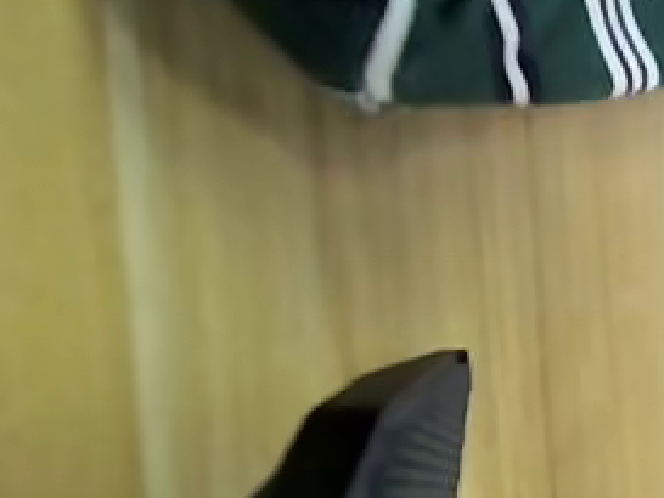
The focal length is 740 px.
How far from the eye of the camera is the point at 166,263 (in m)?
0.103

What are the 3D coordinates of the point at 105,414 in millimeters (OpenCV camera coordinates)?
(-27, 21, 99)

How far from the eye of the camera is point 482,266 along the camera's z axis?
13.2 centimetres

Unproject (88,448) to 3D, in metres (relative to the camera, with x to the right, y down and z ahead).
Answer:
(-0.029, 0.025, 0.098)

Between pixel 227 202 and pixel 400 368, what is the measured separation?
3.3cm

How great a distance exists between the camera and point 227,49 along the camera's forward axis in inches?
4.24

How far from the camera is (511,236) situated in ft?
0.443

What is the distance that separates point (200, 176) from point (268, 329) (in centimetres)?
2.3

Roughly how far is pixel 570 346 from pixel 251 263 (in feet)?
0.232

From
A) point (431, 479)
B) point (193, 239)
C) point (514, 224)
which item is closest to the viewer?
point (431, 479)

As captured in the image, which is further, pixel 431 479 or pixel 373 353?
pixel 373 353

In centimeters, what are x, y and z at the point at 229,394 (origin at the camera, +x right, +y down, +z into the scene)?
(-1.4, 2.0, 10.6)

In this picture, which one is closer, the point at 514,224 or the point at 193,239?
the point at 193,239

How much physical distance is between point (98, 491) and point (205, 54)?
0.188 ft

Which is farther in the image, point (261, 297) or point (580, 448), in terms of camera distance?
point (580, 448)

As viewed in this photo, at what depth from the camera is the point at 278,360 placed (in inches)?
4.33

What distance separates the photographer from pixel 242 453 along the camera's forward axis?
0.106 m

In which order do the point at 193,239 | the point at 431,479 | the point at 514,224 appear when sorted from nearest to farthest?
1. the point at 431,479
2. the point at 193,239
3. the point at 514,224

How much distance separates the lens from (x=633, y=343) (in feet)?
0.505

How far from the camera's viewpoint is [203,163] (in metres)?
0.105

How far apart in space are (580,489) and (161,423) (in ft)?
0.285

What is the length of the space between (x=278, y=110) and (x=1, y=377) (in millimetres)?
48

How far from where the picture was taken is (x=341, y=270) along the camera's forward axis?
115 mm
